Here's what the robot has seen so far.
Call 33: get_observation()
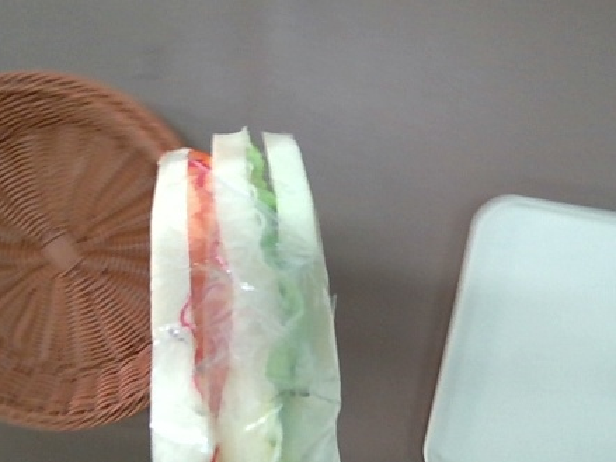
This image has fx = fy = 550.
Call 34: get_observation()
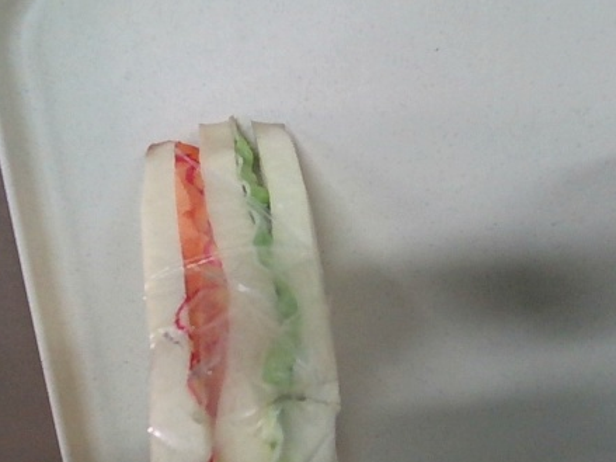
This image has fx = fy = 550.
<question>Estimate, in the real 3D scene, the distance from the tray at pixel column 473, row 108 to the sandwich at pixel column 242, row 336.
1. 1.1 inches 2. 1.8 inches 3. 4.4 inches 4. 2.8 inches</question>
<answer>3</answer>
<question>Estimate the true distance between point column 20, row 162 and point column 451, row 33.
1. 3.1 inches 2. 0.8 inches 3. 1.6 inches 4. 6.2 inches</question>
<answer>4</answer>
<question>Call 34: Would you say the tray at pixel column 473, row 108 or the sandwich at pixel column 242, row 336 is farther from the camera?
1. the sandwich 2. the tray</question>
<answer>2</answer>
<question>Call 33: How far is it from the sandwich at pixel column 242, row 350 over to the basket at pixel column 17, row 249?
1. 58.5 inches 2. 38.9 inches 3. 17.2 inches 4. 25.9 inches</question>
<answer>3</answer>
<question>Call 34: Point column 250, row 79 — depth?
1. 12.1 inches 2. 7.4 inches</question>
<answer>2</answer>
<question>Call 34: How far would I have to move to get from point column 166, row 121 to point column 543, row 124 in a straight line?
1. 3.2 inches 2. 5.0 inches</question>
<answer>2</answer>
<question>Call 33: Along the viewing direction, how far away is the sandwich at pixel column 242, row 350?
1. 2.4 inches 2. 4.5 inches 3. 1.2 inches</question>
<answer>2</answer>
